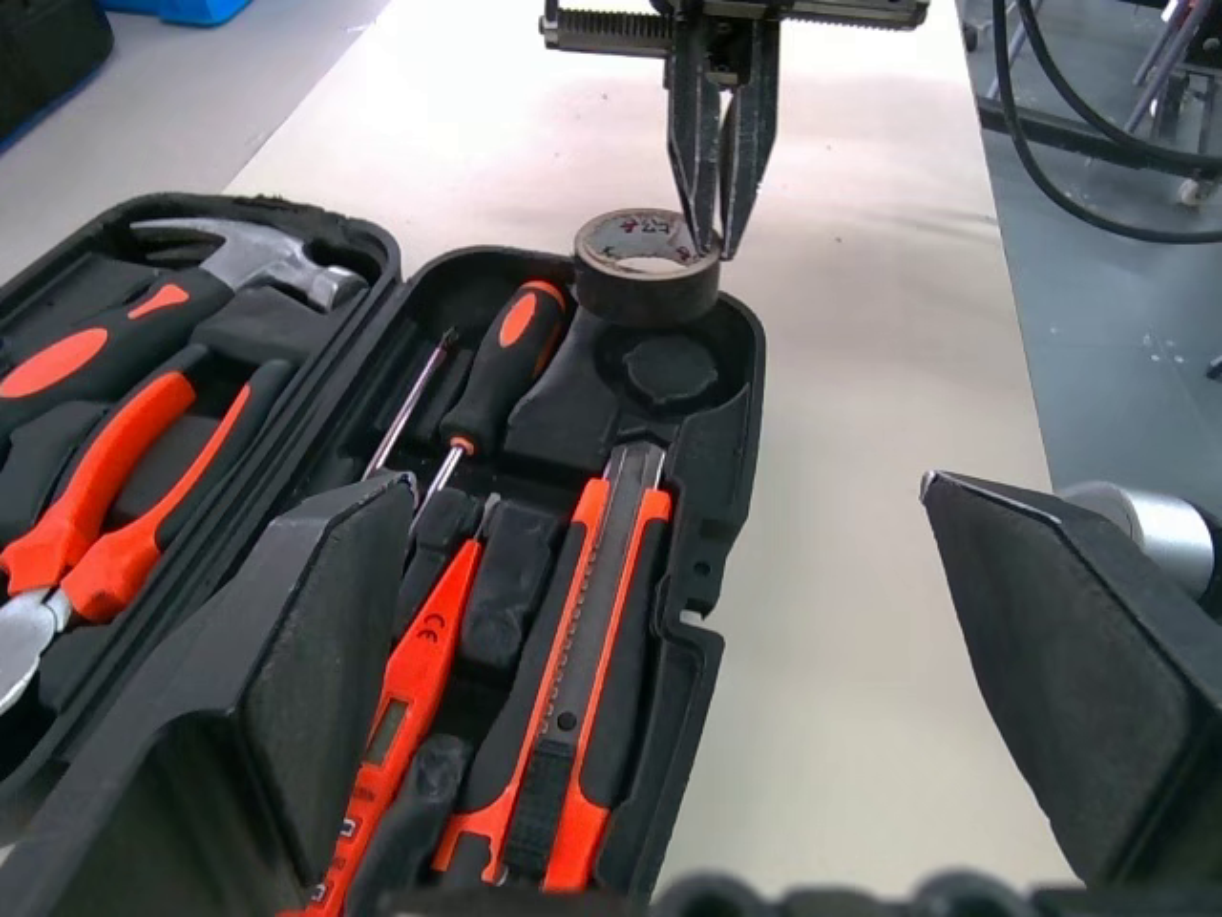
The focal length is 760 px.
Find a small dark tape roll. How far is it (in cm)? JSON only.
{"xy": [648, 260], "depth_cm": 27.8}
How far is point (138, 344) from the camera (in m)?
0.268
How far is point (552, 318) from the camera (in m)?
0.288
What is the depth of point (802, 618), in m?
0.237
